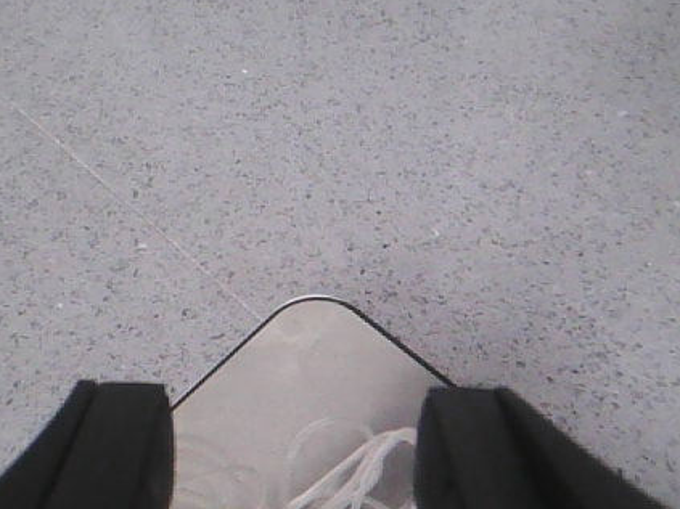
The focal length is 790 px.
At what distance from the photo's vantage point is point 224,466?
237mm

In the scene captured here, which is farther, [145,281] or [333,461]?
[145,281]

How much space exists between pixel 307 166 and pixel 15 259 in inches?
5.23

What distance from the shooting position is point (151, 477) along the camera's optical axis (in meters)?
0.10

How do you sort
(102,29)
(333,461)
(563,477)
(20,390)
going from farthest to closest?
1. (102,29)
2. (20,390)
3. (333,461)
4. (563,477)

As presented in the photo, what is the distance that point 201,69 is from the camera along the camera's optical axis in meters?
0.39

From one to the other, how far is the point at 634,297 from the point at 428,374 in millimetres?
102

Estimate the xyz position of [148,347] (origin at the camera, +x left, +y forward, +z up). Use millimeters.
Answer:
(74, 303, -36)

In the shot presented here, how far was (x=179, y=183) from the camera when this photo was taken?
35.1cm

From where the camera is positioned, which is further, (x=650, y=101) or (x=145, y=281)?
(x=650, y=101)

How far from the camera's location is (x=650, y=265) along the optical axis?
31.6cm

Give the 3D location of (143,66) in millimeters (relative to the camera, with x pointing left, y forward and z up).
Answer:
(100, 397, 96)

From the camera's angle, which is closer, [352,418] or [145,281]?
[352,418]

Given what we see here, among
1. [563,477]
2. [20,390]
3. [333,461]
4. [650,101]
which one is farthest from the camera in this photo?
[650,101]

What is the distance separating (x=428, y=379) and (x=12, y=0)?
13.02 inches

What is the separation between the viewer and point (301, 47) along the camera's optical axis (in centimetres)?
39.9

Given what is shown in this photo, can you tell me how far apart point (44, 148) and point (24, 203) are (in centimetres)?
3.3

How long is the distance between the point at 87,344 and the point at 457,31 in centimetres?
23.5

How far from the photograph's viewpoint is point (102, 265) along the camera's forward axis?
0.33 meters

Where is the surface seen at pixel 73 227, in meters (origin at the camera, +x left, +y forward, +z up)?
(0.117, 0.339, 0.012)

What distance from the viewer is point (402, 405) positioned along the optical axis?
0.25 metres

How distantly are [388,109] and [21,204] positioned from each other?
173 millimetres

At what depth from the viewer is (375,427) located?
0.24 meters
